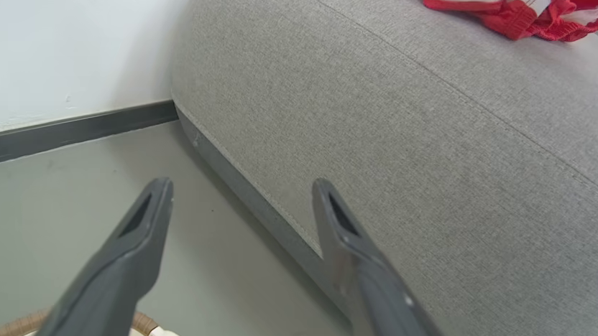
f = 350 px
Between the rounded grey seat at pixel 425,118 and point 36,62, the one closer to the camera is the rounded grey seat at pixel 425,118.
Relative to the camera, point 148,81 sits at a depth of 52.6 cm.
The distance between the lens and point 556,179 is 27.4 cm.
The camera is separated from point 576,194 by 27.1 cm.
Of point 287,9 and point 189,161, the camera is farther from point 189,161.
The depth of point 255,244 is 50.6 cm.
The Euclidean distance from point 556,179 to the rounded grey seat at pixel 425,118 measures 9.9 cm.
